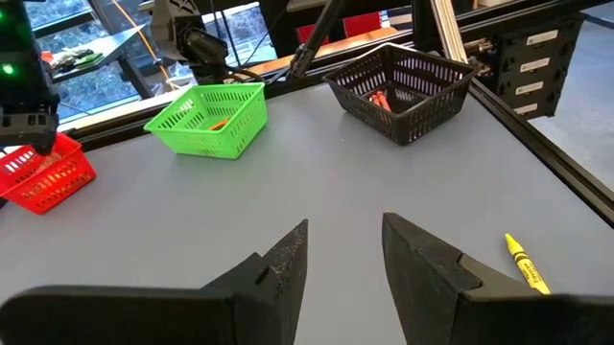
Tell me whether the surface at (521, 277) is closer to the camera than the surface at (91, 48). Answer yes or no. Yes.
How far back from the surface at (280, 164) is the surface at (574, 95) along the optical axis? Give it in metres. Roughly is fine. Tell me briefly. Something like 1.09 meters.
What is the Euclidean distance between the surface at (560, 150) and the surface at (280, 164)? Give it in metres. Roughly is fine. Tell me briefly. 0.28 meters or so.
